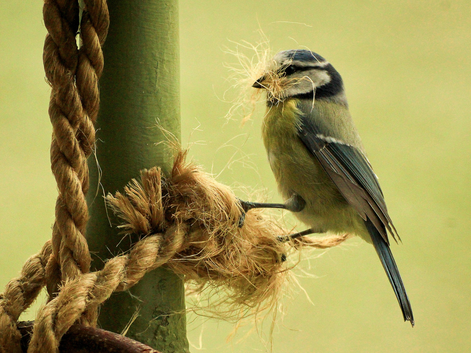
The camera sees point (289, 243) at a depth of 26.7 cm.
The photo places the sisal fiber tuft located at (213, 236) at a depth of 24.0 cm.
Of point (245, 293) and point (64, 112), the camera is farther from point (245, 293).
